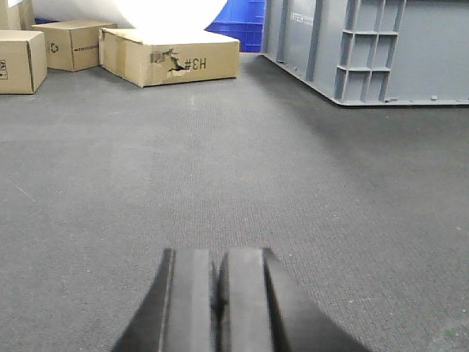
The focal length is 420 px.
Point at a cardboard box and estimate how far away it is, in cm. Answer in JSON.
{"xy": [147, 58], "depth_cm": 84.7}
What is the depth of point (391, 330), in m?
0.294
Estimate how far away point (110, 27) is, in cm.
103.8
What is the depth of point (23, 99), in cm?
75.2
